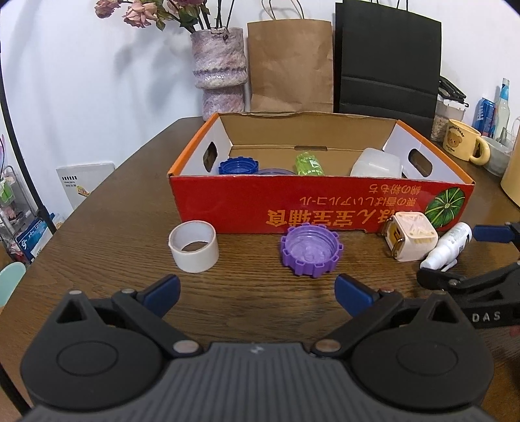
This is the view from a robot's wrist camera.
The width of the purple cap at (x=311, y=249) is 5.5 centimeters.
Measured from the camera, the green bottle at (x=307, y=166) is 29.9 centimeters away.
